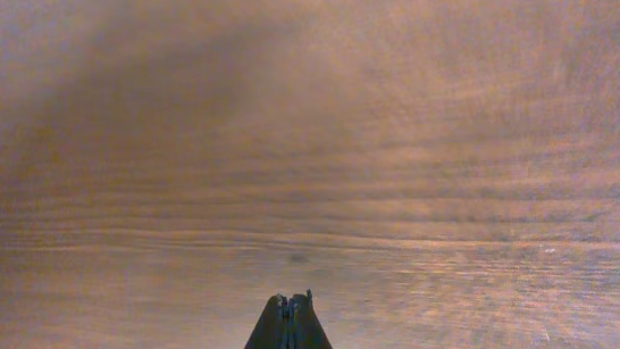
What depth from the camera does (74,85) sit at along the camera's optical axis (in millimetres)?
232

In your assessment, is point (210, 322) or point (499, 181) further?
point (210, 322)

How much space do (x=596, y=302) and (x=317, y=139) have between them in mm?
104

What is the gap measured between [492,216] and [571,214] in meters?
0.02

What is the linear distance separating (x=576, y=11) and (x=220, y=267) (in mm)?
160

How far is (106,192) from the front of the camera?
20.2 centimetres

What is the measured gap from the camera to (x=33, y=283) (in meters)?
0.22

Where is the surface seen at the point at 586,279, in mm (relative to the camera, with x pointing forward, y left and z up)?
(109, -80, -30)

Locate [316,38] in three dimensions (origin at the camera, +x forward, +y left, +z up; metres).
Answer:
(0.160, -0.002, 0.059)

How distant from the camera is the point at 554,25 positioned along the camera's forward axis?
12.3 cm

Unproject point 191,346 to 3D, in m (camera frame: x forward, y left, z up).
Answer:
(0.162, 0.054, -0.078)

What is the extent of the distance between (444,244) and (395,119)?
0.158 ft

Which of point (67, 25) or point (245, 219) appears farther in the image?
point (67, 25)

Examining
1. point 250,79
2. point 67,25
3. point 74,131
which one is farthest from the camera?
point 67,25

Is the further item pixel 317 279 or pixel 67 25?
pixel 67 25

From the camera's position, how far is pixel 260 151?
0.16 m

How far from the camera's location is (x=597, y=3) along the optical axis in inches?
4.70

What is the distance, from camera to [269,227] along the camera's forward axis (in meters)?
0.15

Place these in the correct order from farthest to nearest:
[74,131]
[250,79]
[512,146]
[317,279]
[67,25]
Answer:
[67,25]
[74,131]
[250,79]
[317,279]
[512,146]

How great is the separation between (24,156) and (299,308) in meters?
0.26

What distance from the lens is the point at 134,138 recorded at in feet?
0.65

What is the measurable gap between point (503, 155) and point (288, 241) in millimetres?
84

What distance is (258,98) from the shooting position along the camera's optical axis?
0.17m
